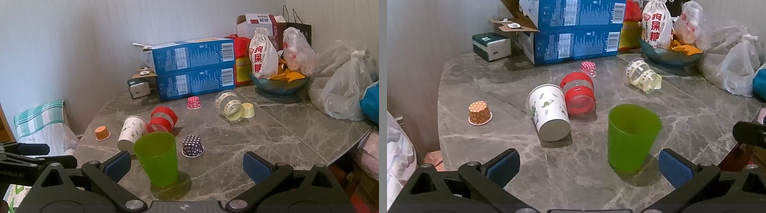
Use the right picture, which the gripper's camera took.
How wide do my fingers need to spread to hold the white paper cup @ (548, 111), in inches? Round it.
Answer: roughly 2 inches
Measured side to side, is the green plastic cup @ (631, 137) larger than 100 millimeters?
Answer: no
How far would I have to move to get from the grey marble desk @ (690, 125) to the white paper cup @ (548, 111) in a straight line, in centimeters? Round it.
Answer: Around 29 centimeters.
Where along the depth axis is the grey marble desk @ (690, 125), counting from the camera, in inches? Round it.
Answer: It's 17 inches away.
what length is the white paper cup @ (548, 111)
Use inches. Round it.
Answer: I'd guess 4 inches.
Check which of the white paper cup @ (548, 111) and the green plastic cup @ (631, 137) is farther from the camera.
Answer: The white paper cup is the more distant one.
